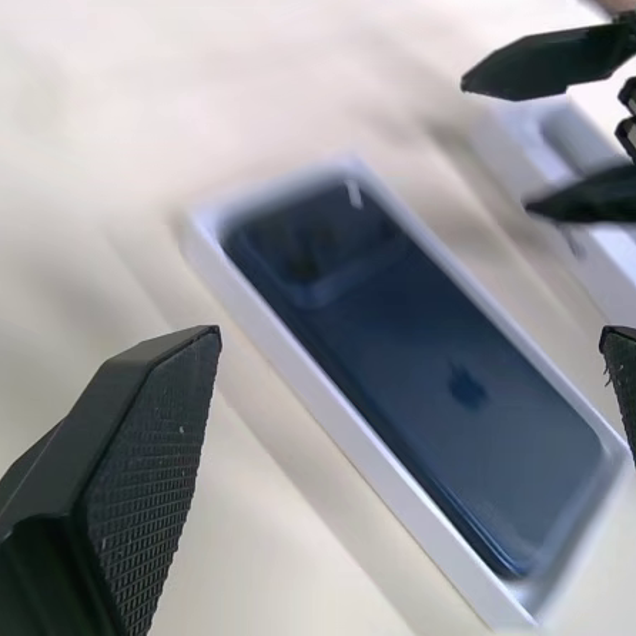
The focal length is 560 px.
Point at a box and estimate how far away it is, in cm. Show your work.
Pixel: (334, 414)
Endpoints: (263, 183), (579, 563)
Size in pixels = sqrt((579 - 263)^2 + (563 - 183)^2) = 494 px
Physical size ≈ 17.6 cm
Distance from the camera = focal length * physical size / size in pixels = 560 * 17.6 / 494 = 20.0 cm
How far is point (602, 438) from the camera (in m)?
0.22
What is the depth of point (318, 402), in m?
0.19
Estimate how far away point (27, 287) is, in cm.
17.4
